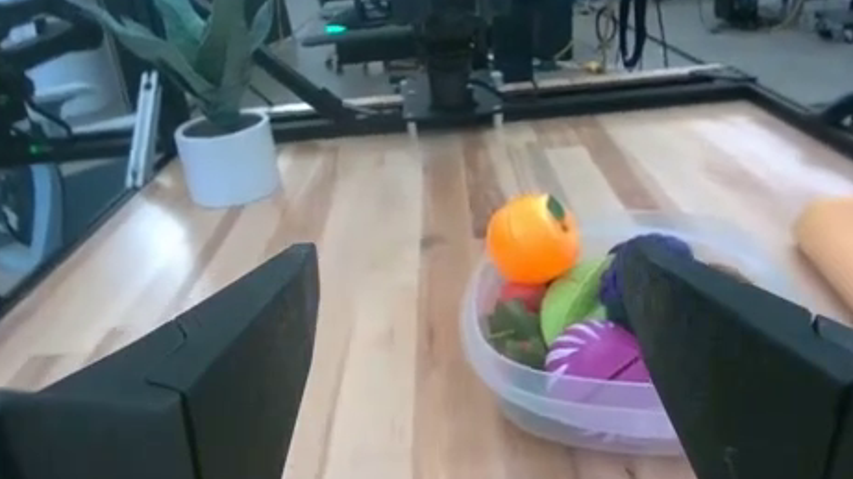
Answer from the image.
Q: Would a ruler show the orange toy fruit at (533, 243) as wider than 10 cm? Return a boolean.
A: false
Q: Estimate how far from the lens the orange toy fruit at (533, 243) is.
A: Maybe 0.342 m.
